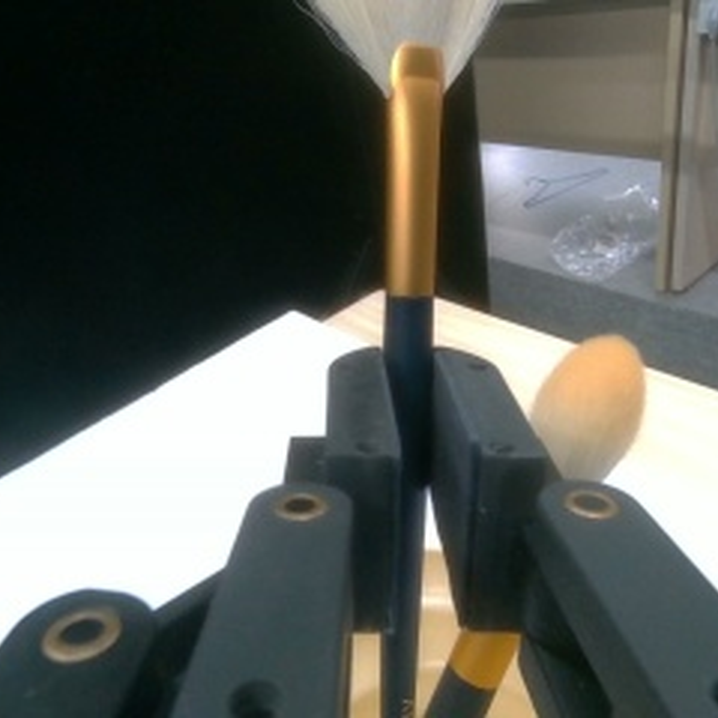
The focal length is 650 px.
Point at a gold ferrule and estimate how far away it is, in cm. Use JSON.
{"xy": [414, 106], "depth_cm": 8.5}
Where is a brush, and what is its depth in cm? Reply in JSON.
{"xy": [411, 37], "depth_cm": 8.6}
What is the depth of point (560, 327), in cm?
172.4
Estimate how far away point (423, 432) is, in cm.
9.4
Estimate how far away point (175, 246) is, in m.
0.690
